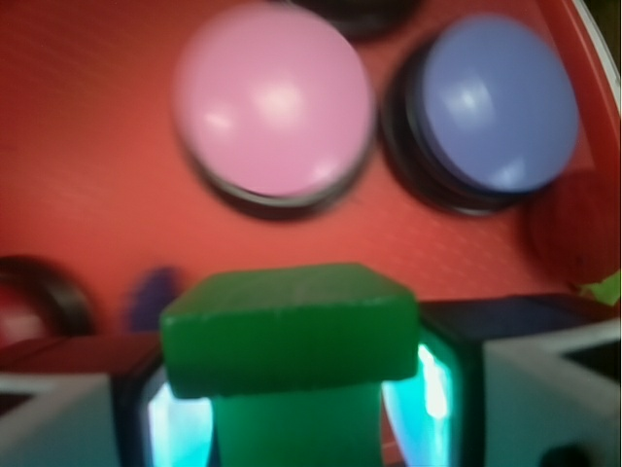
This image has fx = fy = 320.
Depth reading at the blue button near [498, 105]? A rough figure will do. about 12 centimeters
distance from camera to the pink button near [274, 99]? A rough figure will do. about 12 centimeters
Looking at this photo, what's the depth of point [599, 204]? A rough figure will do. about 12 centimeters
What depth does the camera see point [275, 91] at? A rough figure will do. about 12 centimeters
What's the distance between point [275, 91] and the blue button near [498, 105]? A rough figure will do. about 9 centimeters
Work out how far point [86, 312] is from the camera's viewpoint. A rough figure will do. about 15 centimeters
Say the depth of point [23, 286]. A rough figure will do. about 13 centimeters
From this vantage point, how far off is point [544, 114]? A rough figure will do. about 12 centimeters
